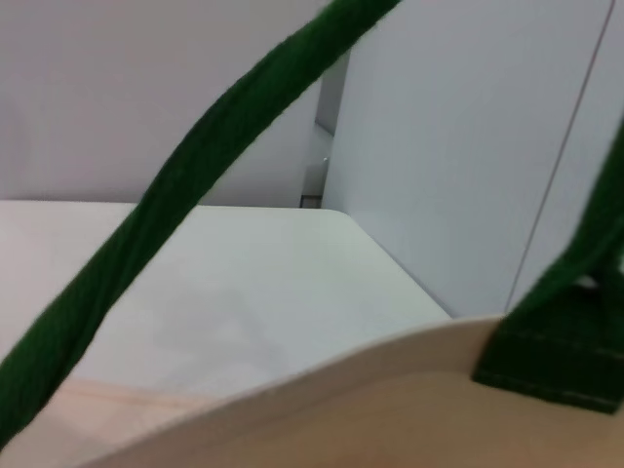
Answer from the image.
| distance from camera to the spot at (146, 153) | 30.7 inches |
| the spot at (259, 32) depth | 30.5 inches |
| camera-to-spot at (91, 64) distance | 27.9 inches |
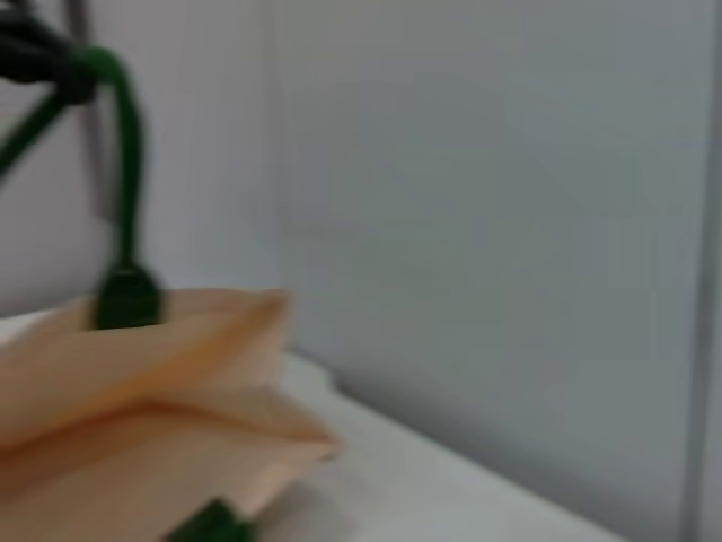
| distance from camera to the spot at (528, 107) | 16.3 inches |
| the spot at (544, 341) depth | 17.7 inches |
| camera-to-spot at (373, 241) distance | 22.1 inches |
